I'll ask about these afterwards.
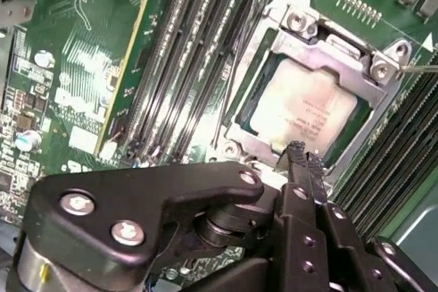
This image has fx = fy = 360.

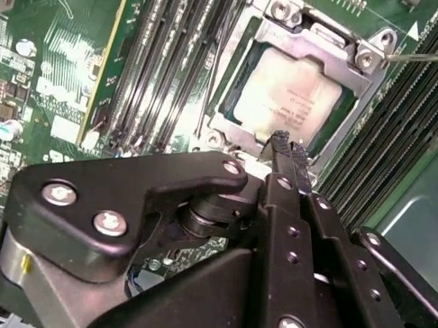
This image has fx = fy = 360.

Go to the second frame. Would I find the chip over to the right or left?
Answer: right
